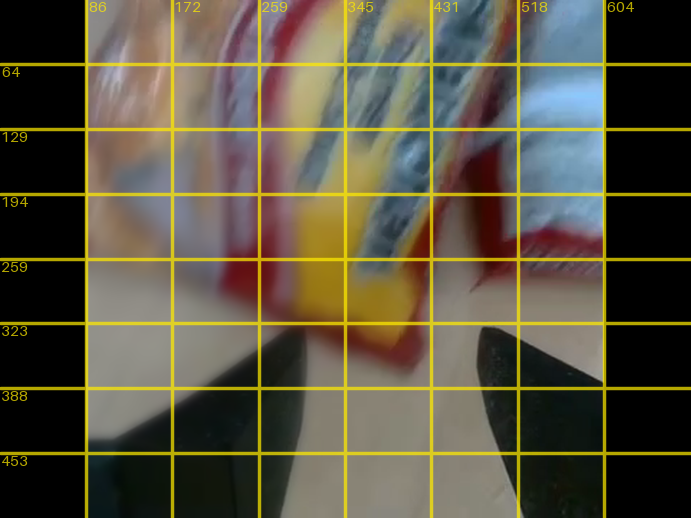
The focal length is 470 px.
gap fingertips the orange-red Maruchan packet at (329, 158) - 50 mm
